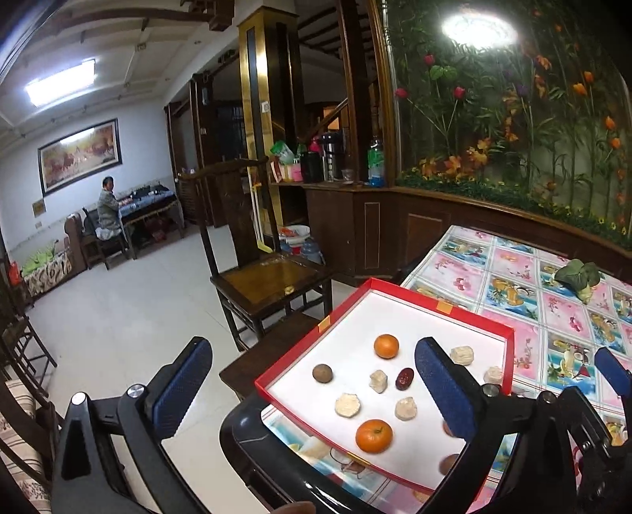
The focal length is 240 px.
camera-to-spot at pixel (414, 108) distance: 1.2 meters
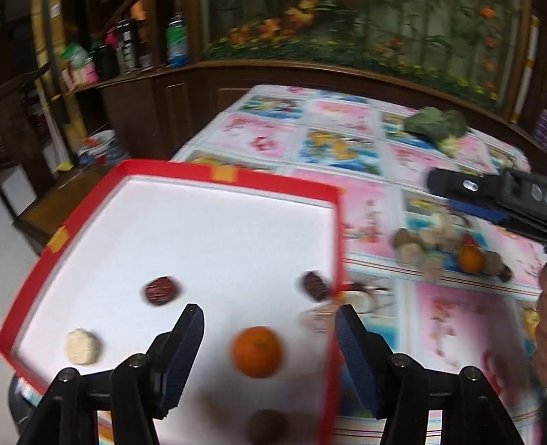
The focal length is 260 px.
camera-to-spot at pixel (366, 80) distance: 1.1 meters
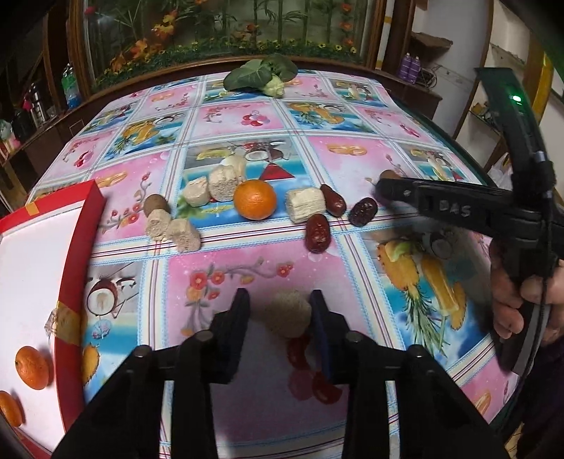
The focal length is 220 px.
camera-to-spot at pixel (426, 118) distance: 0.4 meters
